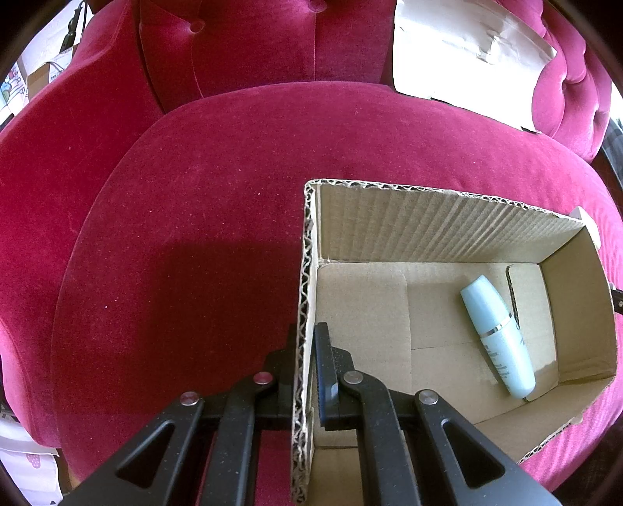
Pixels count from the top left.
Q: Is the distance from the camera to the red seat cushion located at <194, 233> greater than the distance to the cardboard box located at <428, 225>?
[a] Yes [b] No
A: [a]
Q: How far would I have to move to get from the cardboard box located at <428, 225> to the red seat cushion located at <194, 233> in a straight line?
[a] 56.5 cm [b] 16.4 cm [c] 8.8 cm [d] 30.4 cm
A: [b]
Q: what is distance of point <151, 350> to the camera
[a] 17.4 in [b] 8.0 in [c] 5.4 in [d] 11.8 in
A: [c]
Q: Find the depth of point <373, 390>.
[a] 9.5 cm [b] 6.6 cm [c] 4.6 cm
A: [b]
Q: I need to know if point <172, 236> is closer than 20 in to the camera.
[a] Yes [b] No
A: [a]
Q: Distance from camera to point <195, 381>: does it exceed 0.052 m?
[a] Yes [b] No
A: [a]
